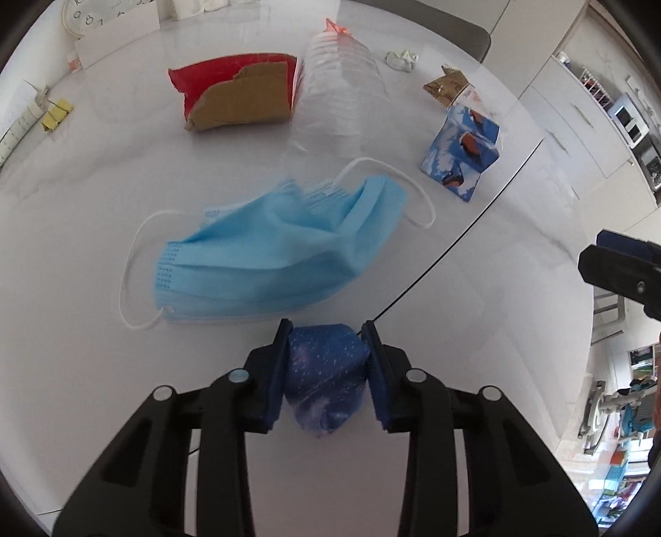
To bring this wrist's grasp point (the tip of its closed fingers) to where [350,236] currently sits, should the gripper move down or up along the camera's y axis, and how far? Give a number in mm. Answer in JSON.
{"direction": "up", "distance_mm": 47}

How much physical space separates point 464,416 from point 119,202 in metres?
0.221

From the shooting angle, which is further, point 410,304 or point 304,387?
point 410,304

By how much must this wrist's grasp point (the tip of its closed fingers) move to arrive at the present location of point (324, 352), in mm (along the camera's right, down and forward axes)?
(0, -3, -36)

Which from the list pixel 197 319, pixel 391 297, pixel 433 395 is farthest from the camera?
pixel 391 297

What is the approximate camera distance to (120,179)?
0.136 meters

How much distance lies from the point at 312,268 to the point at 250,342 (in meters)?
0.057

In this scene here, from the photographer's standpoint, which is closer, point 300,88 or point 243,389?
point 243,389

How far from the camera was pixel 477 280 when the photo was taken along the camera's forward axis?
5.99 inches

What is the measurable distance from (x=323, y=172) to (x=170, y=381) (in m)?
0.155

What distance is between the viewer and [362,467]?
10.5 centimetres

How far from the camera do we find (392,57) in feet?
0.747

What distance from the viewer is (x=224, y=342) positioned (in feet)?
0.383

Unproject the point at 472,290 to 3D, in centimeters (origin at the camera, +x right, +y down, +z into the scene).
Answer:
(9.8, 1.4, 14.9)

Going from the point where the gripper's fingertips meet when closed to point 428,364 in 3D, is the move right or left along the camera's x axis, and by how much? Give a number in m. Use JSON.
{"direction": "right", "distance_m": 0.058}

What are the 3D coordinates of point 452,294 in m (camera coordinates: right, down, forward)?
(0.080, 0.016, 0.145)

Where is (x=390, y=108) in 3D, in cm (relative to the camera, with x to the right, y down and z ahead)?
(6.1, -15.2, 20.0)

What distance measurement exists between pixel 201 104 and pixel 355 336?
6.66 inches

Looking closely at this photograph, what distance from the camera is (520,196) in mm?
196

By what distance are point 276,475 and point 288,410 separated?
39mm

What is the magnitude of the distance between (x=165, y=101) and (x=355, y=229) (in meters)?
0.232

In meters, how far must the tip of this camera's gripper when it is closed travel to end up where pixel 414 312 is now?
0.052

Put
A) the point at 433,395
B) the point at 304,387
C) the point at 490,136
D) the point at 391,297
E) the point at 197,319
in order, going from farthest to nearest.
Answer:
the point at 490,136 > the point at 391,297 > the point at 197,319 > the point at 304,387 > the point at 433,395

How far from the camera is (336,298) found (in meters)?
0.133

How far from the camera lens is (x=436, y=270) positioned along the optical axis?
0.149 metres

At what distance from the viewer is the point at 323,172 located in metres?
0.159
